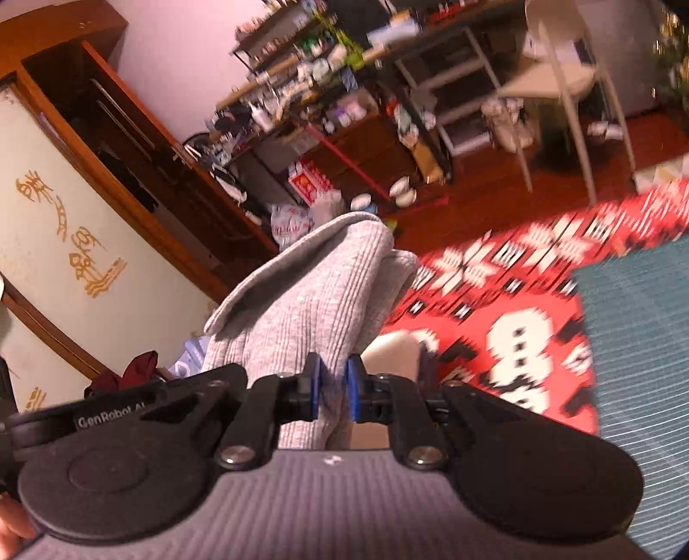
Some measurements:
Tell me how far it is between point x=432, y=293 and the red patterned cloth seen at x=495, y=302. around 9.1 centimetres
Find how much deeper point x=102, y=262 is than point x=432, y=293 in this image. around 83.6 centimetres
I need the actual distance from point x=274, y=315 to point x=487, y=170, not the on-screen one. around 151.5 centimetres
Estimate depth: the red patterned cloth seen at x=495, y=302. around 32.6 centimetres
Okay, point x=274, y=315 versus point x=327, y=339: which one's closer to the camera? point x=327, y=339
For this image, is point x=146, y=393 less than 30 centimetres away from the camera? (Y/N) Y
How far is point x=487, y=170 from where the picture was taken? around 133.7 centimetres
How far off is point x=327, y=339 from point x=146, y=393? around 8.6 centimetres
